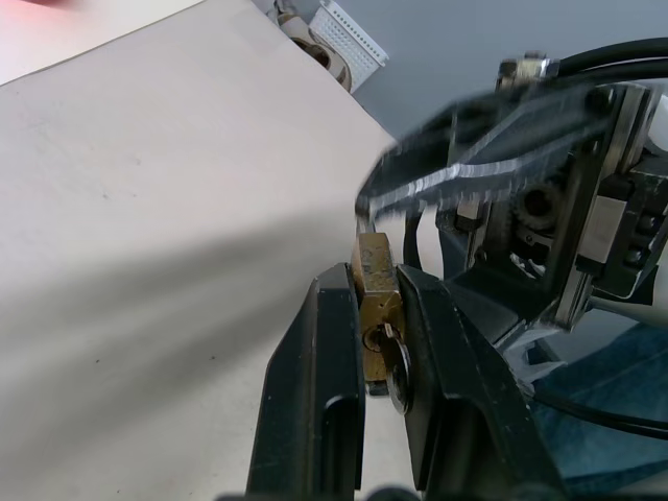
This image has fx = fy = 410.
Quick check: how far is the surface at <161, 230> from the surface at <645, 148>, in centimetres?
22.1
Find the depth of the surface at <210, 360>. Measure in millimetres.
210
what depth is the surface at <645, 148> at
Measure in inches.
4.6
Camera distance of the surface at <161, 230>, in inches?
9.2
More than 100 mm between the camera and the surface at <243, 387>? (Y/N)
Y
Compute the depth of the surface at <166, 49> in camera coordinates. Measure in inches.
12.6
